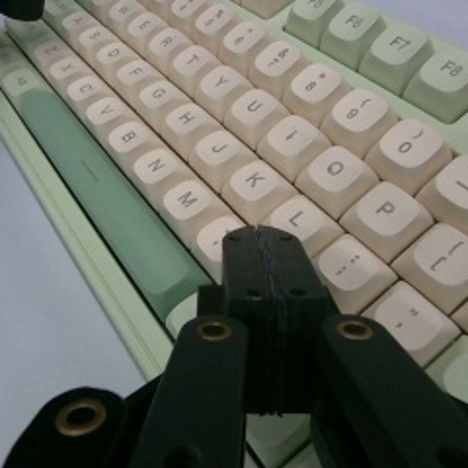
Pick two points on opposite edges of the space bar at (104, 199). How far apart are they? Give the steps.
True span ≈ 1.7 cm
Edge pixels: (86, 214), (127, 181)
Span in the image = √((127 - 86)² + (214 - 181)²) = 53 px
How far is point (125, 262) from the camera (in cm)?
12.7
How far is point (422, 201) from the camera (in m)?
0.115
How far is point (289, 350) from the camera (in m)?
0.071
